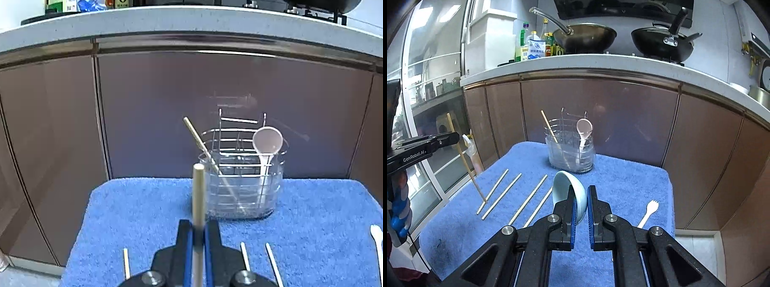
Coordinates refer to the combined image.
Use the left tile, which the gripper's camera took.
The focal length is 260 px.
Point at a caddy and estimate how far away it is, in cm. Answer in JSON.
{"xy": [243, 186], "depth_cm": 41.1}
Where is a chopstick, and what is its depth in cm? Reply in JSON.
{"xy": [197, 207], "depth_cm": 12.5}
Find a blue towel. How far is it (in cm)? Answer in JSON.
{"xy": [321, 211], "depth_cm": 45.8}
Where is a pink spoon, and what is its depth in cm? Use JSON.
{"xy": [267, 142], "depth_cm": 41.9}
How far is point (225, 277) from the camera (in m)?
0.077
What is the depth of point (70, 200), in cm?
59.1
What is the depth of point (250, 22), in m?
0.397
